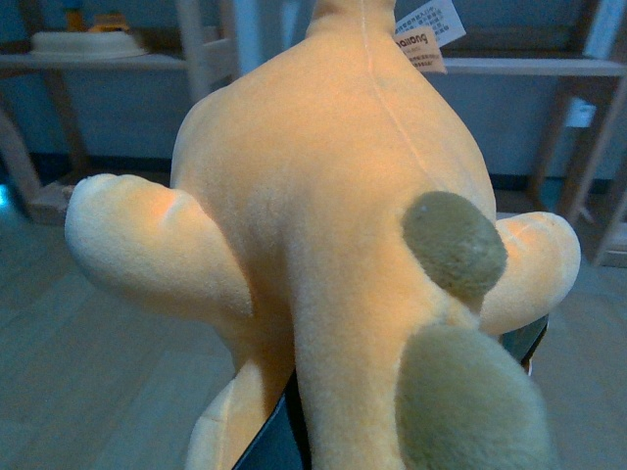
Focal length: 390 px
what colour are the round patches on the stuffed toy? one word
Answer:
green
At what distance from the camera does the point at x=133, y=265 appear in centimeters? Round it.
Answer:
10 cm
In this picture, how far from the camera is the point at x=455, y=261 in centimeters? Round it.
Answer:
6 cm
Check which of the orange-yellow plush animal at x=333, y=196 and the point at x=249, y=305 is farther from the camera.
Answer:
the point at x=249, y=305
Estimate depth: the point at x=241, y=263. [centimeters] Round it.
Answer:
10 cm
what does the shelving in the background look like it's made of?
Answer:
wood, by the look of it
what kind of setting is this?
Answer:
dim indoor room with shelves along the wall
